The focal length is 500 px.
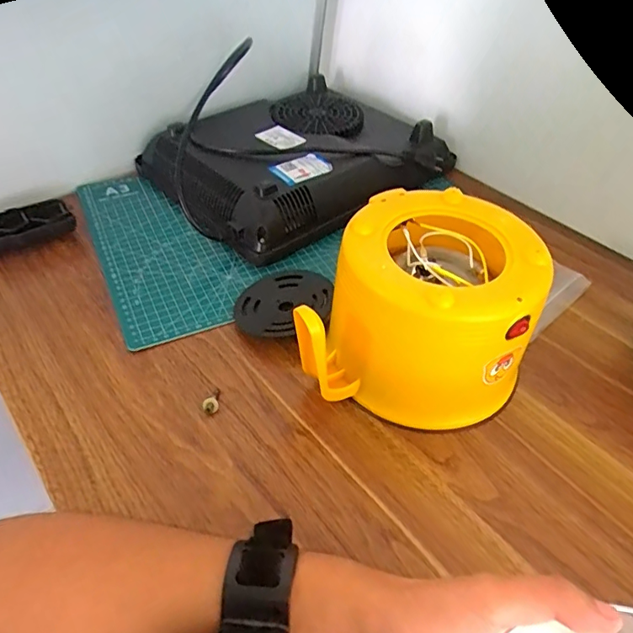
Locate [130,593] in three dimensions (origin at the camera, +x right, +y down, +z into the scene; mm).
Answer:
(-92, 137, 247)

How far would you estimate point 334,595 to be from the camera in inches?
9.84

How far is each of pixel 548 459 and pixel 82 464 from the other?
34.8 cm

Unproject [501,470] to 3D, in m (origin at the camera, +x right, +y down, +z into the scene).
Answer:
(0.138, 0.115, 0.372)

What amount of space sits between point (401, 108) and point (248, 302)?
0.435 meters

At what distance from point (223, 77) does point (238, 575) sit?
571 mm

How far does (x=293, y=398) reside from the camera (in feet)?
1.347

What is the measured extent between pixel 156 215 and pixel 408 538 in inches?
17.50

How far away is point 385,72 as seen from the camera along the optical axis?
28.18 inches

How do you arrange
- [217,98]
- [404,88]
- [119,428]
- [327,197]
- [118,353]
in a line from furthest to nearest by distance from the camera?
1. [404,88]
2. [217,98]
3. [327,197]
4. [118,353]
5. [119,428]

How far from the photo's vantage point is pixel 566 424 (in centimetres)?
40.6

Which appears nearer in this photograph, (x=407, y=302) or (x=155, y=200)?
(x=407, y=302)

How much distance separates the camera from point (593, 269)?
564 millimetres

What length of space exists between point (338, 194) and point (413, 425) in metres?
0.289

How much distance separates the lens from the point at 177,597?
0.250 meters

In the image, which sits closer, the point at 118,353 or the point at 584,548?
the point at 584,548

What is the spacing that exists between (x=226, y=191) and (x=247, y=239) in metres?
0.080

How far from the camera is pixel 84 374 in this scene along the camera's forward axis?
0.424 meters

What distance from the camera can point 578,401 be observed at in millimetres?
425

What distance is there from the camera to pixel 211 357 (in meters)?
0.432

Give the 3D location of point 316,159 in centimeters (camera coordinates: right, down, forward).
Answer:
(0.0, -18.3, 58.3)

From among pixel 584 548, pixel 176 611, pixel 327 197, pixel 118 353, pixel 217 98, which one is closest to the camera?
pixel 176 611

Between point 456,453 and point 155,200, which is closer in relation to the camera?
point 456,453
